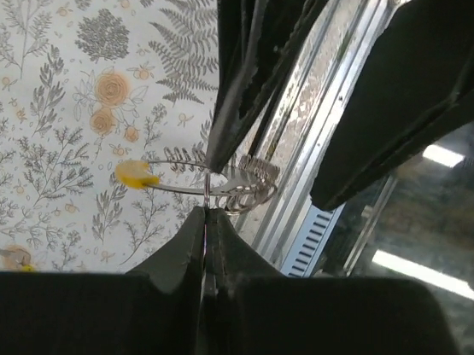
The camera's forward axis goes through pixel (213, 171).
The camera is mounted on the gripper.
Camera-frame coordinates of the yellow tag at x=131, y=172 (x right, y down, z forward), in cm?
=> (-10.1, 0.2, 41.4)
